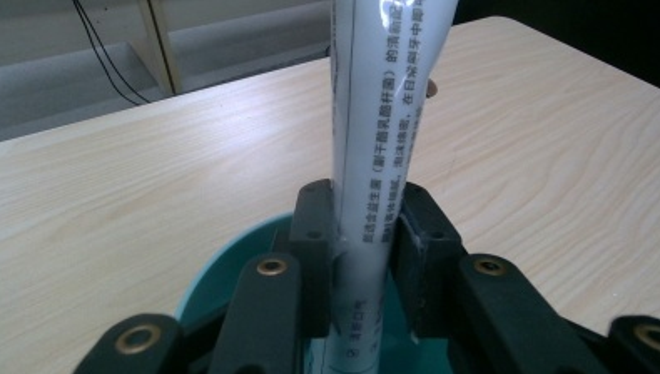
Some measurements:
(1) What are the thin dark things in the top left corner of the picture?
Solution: Black cables
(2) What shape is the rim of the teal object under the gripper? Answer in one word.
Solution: Round
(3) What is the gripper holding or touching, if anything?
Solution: It is holding a white tube with printed writing on it.
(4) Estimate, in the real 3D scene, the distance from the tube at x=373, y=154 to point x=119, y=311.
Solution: Approximately 18.1 cm.
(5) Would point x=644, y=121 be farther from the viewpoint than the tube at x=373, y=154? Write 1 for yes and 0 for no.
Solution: 1
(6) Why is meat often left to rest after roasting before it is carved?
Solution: Resting helps the meat keep its juices when it is cut.
